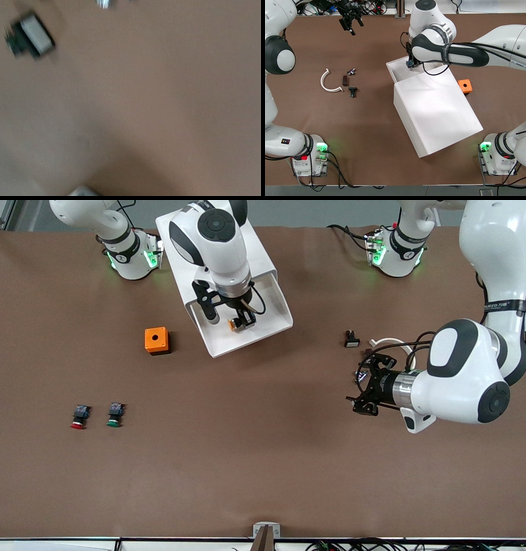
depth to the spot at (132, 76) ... 427 millimeters.
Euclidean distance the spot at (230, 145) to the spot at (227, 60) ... 128 millimeters.
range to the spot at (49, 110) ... 522 millimeters.
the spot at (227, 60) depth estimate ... 364 millimeters.
